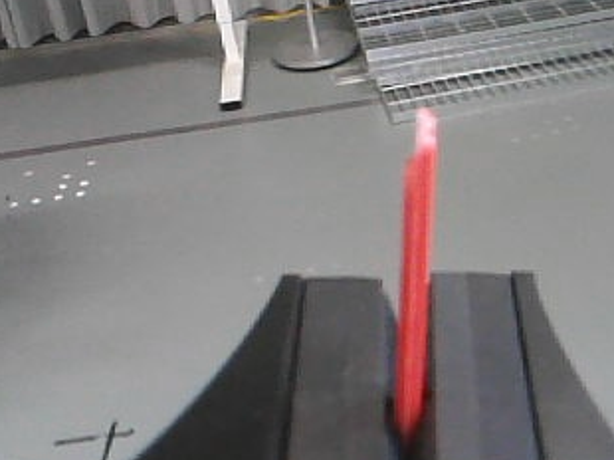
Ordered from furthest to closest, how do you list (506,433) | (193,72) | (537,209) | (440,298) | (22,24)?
(22,24), (193,72), (537,209), (440,298), (506,433)

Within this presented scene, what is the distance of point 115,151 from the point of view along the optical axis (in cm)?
262.4

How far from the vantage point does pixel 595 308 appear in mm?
1766

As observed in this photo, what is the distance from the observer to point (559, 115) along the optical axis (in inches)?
94.49

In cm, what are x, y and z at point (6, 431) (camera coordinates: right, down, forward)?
(-49.5, 32.8, 177.3)

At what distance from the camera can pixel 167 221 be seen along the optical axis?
227.6cm

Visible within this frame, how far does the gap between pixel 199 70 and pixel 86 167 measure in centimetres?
60.1

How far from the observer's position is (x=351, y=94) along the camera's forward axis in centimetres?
269.5

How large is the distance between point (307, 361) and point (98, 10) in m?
3.347

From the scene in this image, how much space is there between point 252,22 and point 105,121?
730 millimetres

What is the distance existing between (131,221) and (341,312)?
7.310 ft

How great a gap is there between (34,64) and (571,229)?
6.545 ft

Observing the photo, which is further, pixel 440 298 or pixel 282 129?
pixel 282 129

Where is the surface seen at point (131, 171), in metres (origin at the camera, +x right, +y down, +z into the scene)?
(-0.435, -0.150, 2.509)

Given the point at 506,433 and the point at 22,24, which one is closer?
the point at 506,433

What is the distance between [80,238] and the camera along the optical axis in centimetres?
227.8

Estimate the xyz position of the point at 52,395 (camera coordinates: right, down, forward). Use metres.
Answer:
(-0.439, 0.282, 1.835)

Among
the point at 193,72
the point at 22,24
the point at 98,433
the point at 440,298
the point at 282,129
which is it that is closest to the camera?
the point at 440,298

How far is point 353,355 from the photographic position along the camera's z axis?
0.337 ft

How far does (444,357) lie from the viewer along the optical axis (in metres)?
0.099

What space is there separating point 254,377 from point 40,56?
11.166 ft

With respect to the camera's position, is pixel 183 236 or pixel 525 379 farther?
pixel 183 236

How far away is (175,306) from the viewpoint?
1989 mm
